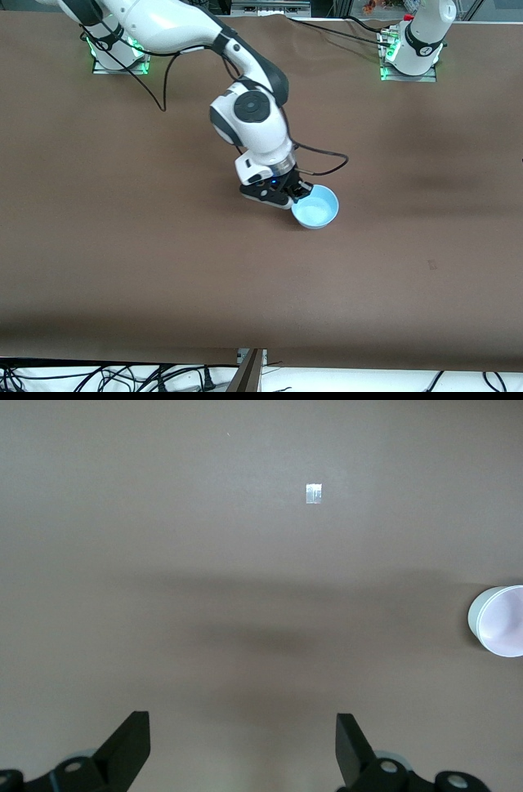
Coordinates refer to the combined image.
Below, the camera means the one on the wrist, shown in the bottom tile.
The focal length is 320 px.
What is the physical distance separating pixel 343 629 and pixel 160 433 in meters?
0.44

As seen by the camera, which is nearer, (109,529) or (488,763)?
(109,529)

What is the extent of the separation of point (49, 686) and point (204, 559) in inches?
15.55

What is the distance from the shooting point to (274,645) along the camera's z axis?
0.57m

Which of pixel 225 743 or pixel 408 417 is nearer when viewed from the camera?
pixel 408 417

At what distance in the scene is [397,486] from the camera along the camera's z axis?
1.626ft

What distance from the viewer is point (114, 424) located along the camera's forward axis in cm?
48.1

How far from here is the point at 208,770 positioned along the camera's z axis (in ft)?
2.11

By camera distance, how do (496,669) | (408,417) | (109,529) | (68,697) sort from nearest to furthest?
1. (408,417)
2. (109,529)
3. (496,669)
4. (68,697)

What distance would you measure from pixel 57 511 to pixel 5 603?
0.20 metres

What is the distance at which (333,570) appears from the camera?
0.53 meters

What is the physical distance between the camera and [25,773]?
0.66 meters

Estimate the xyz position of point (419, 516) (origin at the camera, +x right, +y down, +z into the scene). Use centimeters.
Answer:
(24.9, -13.4, 50.7)

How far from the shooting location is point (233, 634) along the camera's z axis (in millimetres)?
566

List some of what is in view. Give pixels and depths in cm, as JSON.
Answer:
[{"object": "pale round bowl", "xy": [501, 622], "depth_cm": 52.9}]

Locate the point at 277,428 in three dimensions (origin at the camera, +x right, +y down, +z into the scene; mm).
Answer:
(22, -259, 478)

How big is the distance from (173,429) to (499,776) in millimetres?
874

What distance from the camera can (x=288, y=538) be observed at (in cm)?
52.1
